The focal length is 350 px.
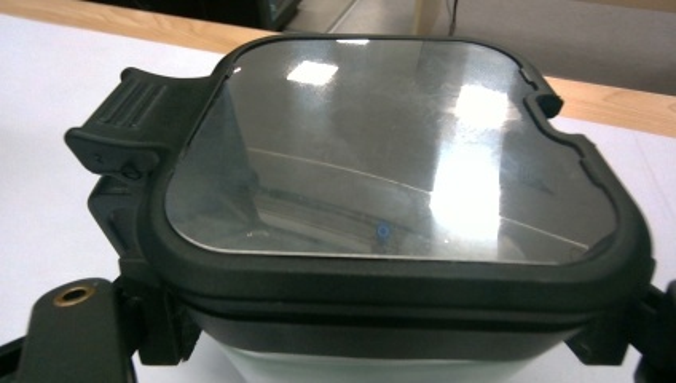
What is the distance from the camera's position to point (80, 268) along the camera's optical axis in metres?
0.160

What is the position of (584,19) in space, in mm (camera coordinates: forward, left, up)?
(1495, -1074, 744)

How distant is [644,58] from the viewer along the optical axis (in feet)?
4.255

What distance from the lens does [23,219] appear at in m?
0.179

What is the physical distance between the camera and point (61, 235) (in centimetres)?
17.2

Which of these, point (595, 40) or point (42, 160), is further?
point (595, 40)

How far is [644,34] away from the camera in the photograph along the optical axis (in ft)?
4.570

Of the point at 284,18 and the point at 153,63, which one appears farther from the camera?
the point at 284,18

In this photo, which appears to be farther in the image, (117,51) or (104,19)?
(104,19)

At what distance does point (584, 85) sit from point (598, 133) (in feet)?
0.302

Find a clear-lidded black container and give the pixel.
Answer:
(399,184)

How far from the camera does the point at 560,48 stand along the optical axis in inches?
53.95

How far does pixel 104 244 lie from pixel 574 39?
1769 mm

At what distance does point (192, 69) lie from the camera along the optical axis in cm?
26.1

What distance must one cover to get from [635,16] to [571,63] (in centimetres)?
50.6

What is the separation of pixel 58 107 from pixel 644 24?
200.4 centimetres

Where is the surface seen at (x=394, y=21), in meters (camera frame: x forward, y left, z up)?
(1.595, -0.264, 0.783)

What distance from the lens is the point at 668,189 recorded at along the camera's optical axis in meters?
0.171
